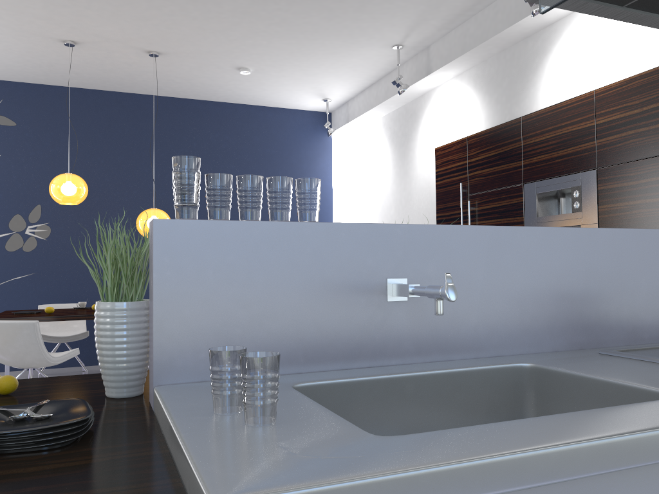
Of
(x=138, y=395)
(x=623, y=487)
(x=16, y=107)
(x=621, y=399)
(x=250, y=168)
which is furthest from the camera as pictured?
(x=250, y=168)

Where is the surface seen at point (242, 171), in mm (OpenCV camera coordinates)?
(-1207, -1054, 7957)

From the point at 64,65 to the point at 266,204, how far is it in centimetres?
303

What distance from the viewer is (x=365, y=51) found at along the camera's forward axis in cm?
612

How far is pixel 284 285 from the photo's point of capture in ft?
4.79

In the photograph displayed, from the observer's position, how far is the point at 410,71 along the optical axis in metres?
6.35

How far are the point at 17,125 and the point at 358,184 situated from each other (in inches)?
176

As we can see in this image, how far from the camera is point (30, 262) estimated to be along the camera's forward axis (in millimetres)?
6922

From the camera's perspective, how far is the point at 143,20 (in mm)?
5301

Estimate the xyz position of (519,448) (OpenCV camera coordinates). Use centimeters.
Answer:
(28, 30, 84)

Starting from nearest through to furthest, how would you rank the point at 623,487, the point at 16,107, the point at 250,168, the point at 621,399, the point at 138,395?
the point at 623,487, the point at 621,399, the point at 138,395, the point at 16,107, the point at 250,168

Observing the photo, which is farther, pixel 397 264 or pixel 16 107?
pixel 16 107

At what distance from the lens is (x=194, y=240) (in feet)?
4.53

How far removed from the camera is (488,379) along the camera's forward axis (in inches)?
61.2

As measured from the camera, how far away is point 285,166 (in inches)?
322

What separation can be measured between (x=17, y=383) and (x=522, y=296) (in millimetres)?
1451

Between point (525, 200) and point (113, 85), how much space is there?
203 inches

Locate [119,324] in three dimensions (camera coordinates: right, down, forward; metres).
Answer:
(-0.53, 0.19, 1.43)

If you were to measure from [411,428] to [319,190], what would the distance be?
26.1 inches

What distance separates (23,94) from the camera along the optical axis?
6.96 meters

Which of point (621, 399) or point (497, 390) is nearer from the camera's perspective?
point (621, 399)

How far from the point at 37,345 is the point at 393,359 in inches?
150

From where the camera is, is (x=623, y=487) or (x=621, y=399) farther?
(x=621, y=399)
